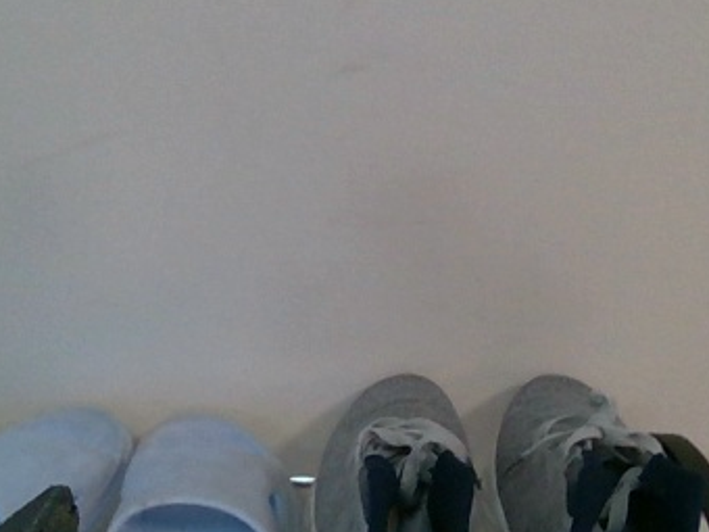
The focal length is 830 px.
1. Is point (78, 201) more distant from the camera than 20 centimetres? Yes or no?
Yes.
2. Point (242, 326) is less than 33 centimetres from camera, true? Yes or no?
No.
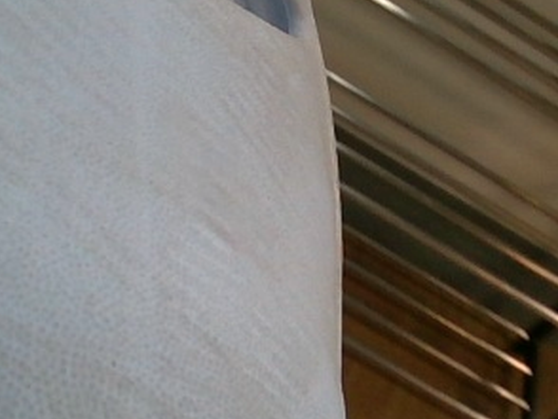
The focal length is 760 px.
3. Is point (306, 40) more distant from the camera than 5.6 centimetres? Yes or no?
Yes.
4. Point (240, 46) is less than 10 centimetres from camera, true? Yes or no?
Yes.
